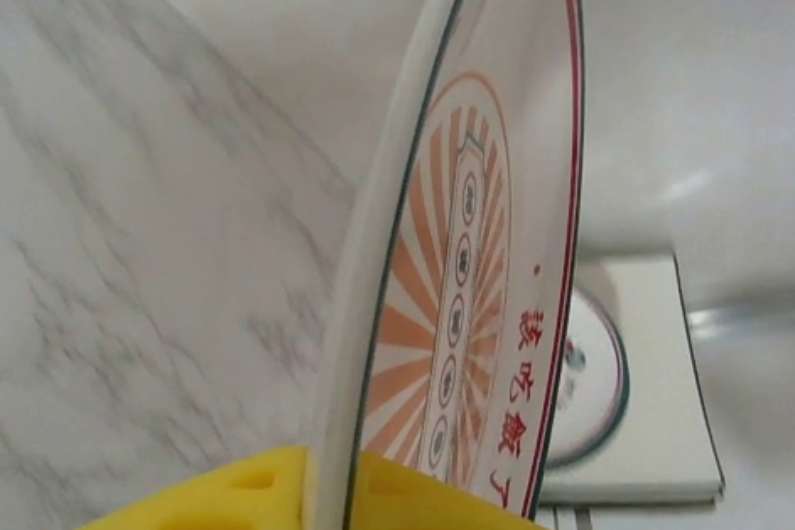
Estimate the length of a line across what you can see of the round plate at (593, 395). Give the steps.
Real size ≈ 13.5 cm
Edge pixels: (582, 458), (605, 312)
Apparent size = √((605 - 582)² + (458 - 312)²) = 148 px
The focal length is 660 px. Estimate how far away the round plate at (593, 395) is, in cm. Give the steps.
Depth = focal length × real size / apparent size = 660 × 13.5 / 148 = 60.2 cm
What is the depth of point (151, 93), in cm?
35.7
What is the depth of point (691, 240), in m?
0.641
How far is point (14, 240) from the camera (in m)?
0.265
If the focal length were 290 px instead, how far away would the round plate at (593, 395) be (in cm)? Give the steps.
Depth = focal length × real size / apparent size = 290 × 13.5 / 148 = 26.5 cm
